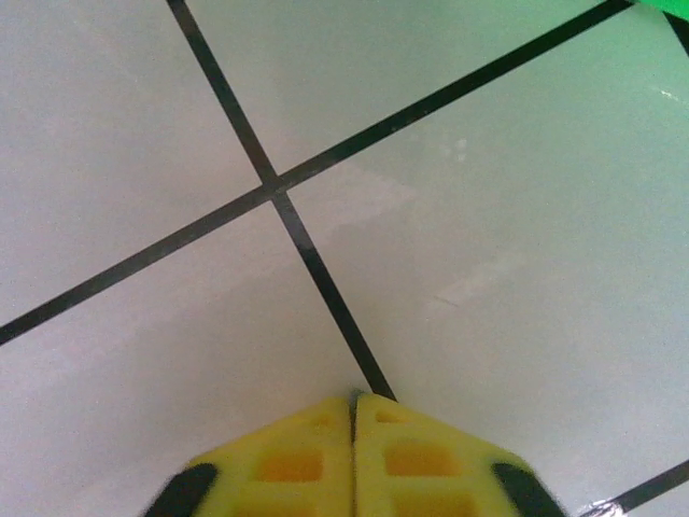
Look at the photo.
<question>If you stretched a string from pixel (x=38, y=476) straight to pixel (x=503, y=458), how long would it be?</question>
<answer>0.104 meters</answer>
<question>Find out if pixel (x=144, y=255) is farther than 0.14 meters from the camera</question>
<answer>no</answer>
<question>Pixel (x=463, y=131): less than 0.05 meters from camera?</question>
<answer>no</answer>
